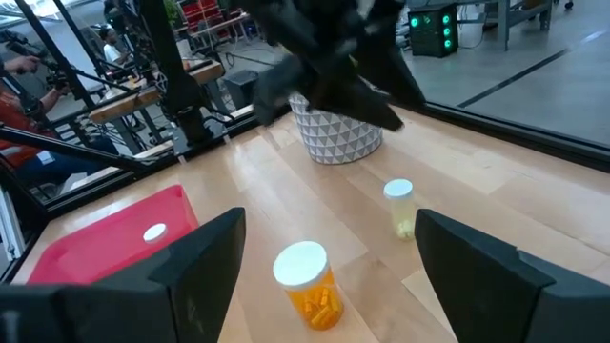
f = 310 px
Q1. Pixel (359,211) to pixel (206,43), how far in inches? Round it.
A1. 185

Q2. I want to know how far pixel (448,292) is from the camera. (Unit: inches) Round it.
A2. 3

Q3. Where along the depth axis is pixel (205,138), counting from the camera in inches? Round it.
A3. 28

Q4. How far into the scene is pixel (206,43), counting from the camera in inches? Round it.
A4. 174

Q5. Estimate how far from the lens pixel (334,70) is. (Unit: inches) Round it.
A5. 9

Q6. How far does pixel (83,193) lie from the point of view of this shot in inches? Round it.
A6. 26

